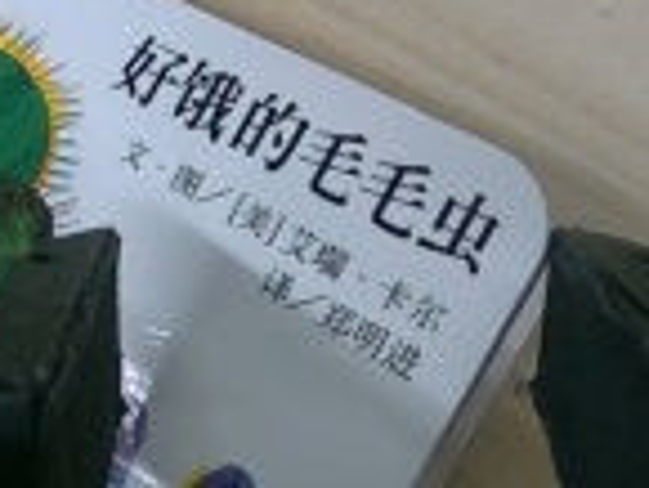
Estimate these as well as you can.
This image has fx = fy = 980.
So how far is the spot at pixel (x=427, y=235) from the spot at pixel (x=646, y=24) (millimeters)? Estimated: 44 mm.
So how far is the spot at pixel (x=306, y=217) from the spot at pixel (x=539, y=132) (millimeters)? 36 mm
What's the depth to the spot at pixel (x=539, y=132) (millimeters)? I'd say 145 mm.
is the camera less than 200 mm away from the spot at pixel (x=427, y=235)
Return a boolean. True
